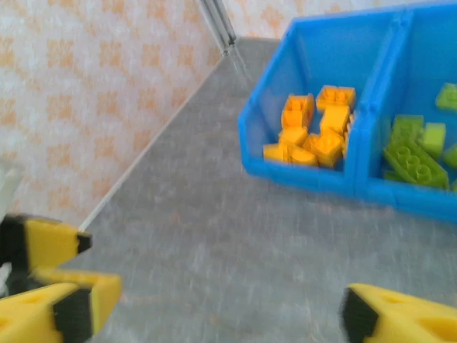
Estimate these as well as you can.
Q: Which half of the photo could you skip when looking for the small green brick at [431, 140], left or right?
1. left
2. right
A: 1
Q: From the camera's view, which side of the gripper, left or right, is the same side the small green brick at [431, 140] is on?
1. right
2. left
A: 1
